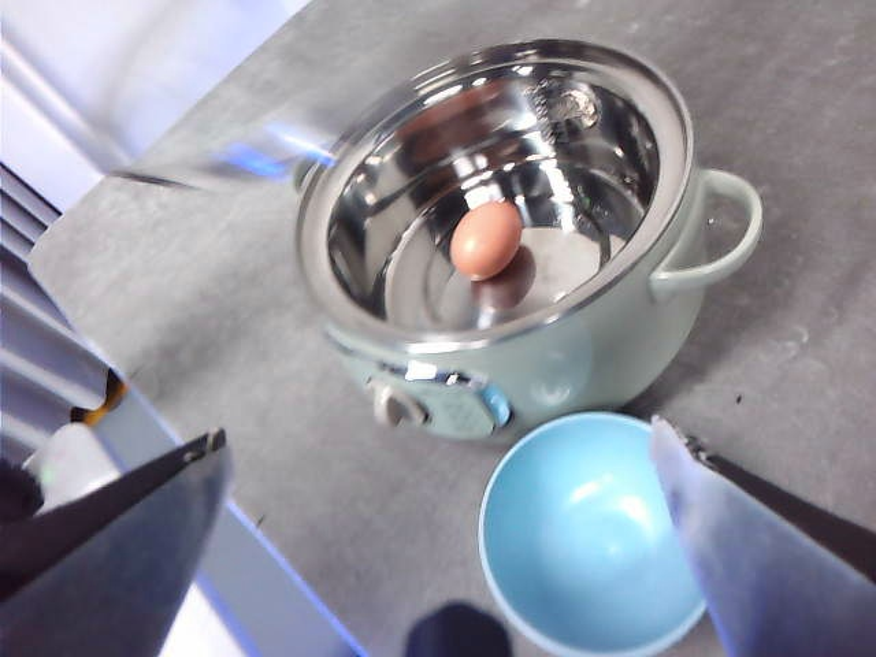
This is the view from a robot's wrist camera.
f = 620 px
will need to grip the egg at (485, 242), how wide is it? 4.5 centimetres.
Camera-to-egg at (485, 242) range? 40.3 centimetres.
